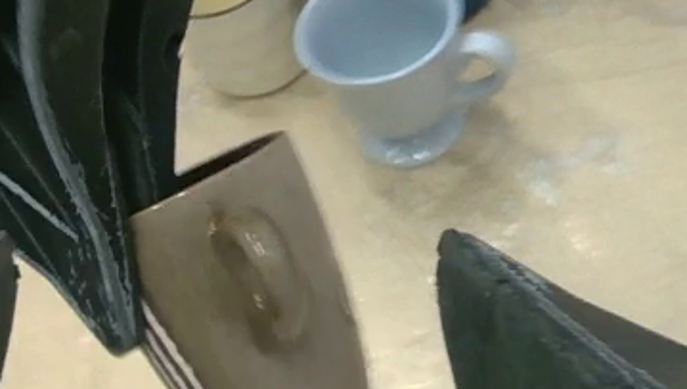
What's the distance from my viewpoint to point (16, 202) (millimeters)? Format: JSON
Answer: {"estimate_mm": 203}
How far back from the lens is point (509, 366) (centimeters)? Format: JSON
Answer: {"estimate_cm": 10.7}
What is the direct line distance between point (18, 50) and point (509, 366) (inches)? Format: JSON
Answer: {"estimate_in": 4.9}
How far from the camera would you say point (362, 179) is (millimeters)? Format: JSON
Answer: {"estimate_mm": 505}
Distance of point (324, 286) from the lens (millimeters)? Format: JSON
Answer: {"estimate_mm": 225}
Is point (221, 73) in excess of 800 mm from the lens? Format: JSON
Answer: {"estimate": false}
